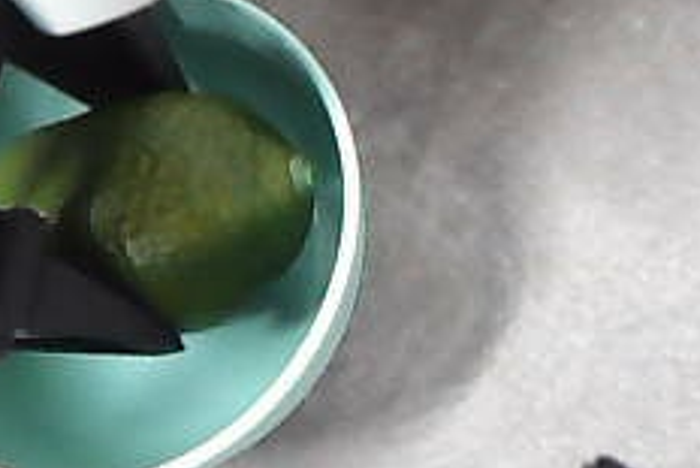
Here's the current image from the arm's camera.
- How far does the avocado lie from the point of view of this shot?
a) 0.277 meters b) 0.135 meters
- a
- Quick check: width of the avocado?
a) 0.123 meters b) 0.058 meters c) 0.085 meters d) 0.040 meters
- b
